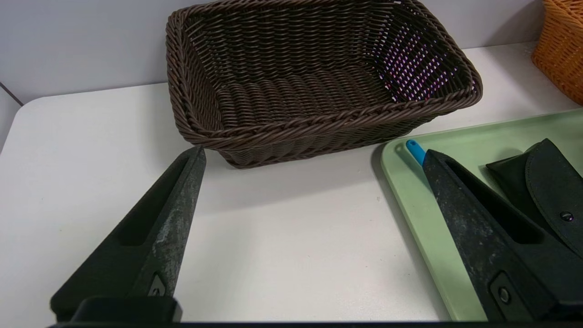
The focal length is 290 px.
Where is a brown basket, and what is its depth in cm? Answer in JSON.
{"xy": [319, 77], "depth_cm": 41.2}
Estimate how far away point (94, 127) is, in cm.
36.6
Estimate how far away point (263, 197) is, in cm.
32.0
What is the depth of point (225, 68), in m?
0.382
